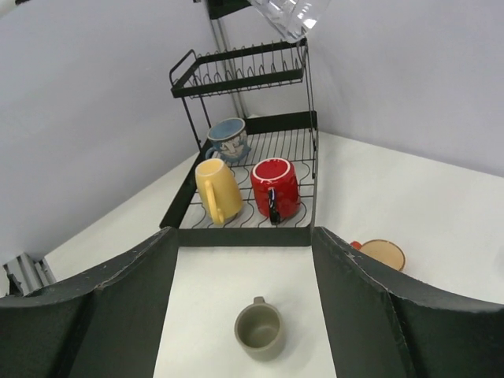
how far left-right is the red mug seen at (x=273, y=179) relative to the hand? right by 4.3 cm
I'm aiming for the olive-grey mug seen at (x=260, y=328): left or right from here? right
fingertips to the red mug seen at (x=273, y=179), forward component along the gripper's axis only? ~28.5 cm
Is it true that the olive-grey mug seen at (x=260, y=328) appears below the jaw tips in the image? yes
